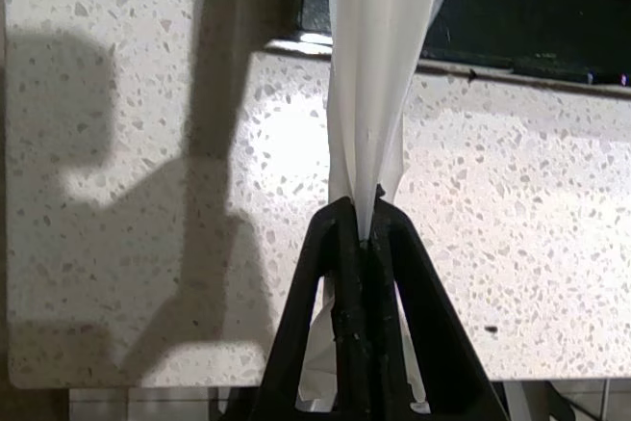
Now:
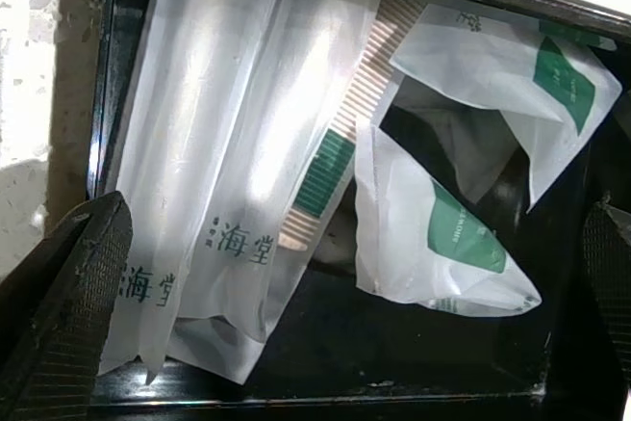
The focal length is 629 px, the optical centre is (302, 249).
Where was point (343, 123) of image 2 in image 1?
out of view
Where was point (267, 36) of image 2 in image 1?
out of view
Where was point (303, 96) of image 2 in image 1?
out of view
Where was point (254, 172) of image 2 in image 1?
out of view
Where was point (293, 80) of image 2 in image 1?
out of view
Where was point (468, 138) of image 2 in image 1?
out of view
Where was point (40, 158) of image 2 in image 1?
out of view
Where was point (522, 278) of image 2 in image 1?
out of view
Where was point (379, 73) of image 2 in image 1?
out of view
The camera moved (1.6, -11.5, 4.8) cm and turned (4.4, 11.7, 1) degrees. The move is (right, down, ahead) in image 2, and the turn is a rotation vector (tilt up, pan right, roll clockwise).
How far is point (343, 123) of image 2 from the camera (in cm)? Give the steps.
Same point in image 1: out of view, so can't triangulate
Depth ≈ 21.4 cm
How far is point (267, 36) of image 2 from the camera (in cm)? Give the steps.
Same point in image 1: out of view, so can't triangulate
Depth ≈ 19.6 cm
